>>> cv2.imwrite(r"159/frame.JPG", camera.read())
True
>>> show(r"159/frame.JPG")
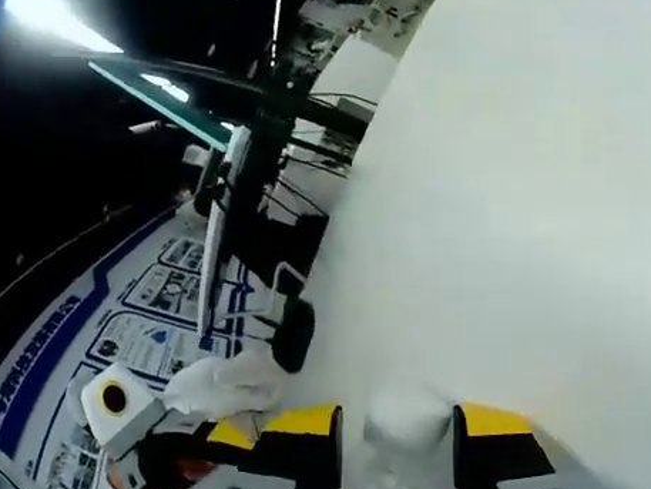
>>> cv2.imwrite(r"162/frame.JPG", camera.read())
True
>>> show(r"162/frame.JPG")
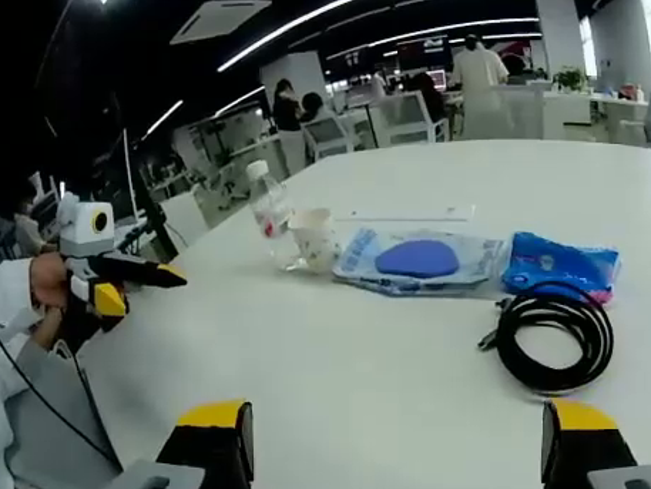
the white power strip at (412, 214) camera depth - 0.524 m.
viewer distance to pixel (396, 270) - 0.368 m.
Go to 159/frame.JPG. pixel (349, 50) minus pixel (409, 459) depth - 1.378 m.
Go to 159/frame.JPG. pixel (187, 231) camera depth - 4.431 m.
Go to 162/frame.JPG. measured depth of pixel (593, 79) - 3.158 m.
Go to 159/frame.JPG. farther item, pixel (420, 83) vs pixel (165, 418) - Pixel (420, 83).
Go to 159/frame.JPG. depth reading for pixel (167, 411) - 0.222 m.
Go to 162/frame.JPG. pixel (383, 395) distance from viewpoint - 0.232 m.
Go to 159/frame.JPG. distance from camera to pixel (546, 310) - 0.087 m.
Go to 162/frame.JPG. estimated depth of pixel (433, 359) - 0.245 m.
